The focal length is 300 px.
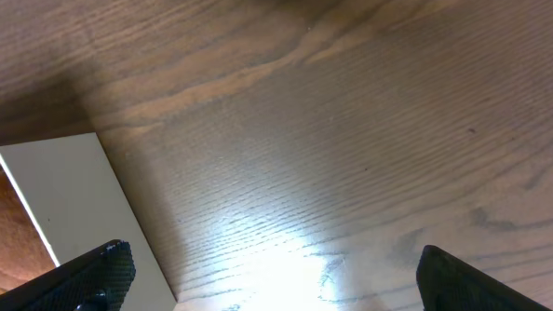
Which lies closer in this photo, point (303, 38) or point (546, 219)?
point (303, 38)

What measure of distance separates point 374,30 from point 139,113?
0.219 meters

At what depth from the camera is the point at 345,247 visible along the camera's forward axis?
0.946 ft

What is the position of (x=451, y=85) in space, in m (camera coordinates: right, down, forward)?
(0.152, -0.061, 0.264)

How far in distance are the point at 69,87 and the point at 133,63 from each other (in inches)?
2.51

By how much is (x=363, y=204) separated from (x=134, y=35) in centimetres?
25.4

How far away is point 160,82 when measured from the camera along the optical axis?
0.266 m

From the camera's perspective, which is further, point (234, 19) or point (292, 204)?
point (292, 204)

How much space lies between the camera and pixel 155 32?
0.259 m

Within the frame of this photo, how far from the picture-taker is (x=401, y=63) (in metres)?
0.261

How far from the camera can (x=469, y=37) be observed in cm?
25.7

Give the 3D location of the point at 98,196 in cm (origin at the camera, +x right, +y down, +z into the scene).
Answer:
(-14.5, 3.3, 24.1)

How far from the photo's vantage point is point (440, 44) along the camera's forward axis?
0.848ft

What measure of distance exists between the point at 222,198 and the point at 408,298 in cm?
20.6

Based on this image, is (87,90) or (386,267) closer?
(87,90)

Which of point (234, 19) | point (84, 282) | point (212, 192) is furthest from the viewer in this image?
point (212, 192)

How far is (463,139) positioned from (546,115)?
0.073 metres

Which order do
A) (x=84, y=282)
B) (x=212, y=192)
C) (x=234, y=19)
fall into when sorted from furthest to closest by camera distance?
(x=212, y=192) > (x=234, y=19) > (x=84, y=282)

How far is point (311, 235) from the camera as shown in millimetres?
287

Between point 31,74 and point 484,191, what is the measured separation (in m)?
0.425

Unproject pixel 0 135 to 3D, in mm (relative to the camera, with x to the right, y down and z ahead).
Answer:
(-258, -19, 274)

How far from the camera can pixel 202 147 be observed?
0.901ft

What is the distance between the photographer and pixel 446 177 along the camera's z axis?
0.276 meters
